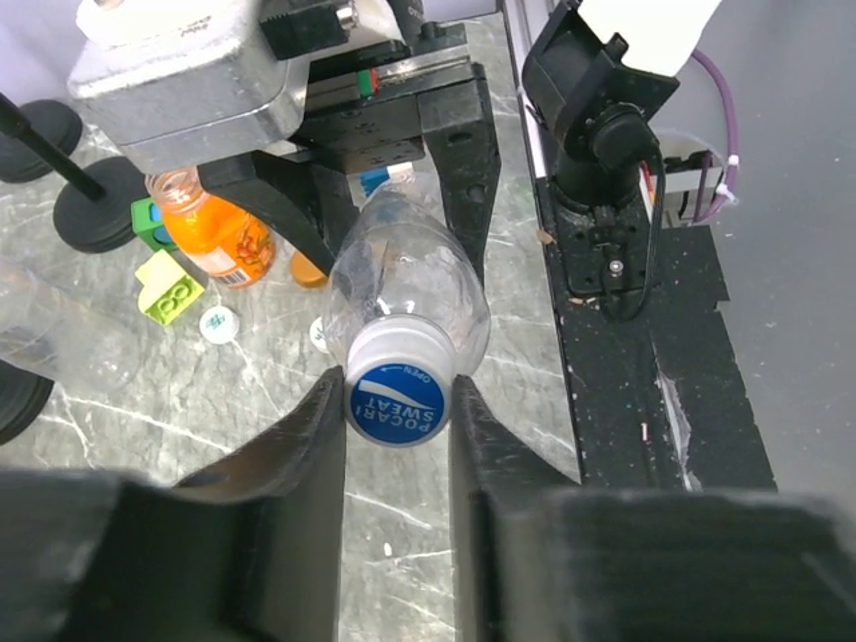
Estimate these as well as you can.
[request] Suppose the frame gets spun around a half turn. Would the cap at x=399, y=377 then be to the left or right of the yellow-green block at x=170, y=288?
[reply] left
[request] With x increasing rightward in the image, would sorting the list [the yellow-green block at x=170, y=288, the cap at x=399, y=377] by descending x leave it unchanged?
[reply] no
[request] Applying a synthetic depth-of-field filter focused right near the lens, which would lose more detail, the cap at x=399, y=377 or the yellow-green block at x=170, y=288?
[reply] the yellow-green block
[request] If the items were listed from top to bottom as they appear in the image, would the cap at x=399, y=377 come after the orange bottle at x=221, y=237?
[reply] yes
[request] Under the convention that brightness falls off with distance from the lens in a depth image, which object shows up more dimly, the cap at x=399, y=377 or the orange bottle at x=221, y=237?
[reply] the orange bottle
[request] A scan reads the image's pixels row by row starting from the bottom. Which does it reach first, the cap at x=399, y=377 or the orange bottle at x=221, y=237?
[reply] the cap
